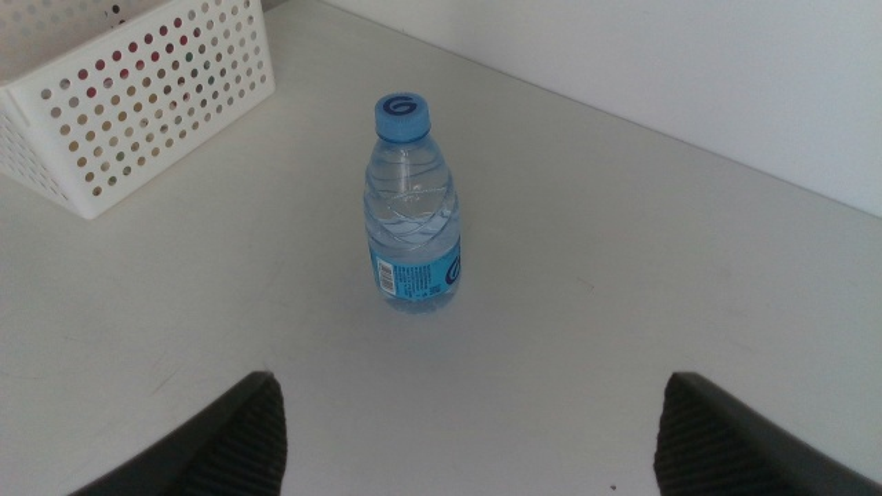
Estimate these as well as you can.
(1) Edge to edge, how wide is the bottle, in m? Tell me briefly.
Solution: Maybe 0.059 m.
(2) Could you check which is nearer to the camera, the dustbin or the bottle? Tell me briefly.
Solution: The bottle.
